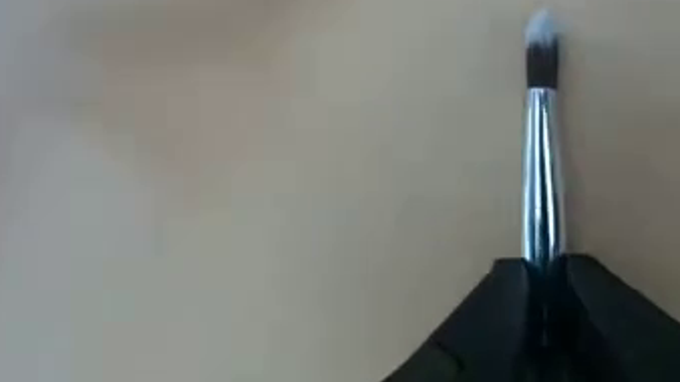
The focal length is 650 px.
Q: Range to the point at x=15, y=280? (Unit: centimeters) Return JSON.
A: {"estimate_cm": 15.7}
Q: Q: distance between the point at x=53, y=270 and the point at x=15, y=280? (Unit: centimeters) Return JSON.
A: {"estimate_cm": 1.1}
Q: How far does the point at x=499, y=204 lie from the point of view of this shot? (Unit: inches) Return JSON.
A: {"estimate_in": 4.4}
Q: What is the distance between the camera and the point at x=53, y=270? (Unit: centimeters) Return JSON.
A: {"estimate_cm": 15.2}
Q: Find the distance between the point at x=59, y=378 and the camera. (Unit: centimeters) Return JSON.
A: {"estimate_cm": 15.2}
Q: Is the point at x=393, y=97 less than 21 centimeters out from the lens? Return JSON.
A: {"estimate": true}
